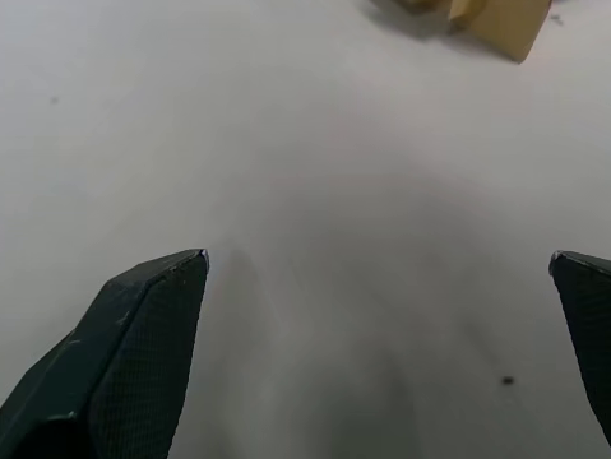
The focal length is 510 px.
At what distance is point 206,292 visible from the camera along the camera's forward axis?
0.355ft

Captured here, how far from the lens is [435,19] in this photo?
0.632 feet

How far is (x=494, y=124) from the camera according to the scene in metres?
0.156

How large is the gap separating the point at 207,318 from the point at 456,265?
58 mm

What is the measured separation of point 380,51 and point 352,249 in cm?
8.7

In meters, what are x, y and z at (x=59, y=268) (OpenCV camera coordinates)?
(-0.052, 0.008, 0.108)

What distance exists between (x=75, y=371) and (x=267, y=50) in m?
0.130

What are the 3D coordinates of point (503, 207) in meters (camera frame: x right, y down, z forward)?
(0.053, -0.006, 0.132)

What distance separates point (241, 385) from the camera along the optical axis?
96mm

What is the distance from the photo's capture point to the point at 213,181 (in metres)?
0.127

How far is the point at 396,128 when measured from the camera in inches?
5.85

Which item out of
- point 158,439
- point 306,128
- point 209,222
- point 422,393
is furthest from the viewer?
point 306,128

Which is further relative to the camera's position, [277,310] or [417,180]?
[417,180]

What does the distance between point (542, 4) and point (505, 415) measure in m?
0.144

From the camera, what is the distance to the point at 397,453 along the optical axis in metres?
0.091

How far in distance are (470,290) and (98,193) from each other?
3.53 inches

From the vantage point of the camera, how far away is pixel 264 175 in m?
0.131

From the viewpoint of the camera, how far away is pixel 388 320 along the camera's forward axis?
0.355 ft

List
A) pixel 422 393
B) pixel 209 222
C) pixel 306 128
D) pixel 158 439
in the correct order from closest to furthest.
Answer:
pixel 158 439
pixel 422 393
pixel 209 222
pixel 306 128

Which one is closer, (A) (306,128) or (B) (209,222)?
(B) (209,222)

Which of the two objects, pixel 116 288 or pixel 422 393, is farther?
pixel 422 393

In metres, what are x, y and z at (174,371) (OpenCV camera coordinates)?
(-0.021, 0.023, 0.083)

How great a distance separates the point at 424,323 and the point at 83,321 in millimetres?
69
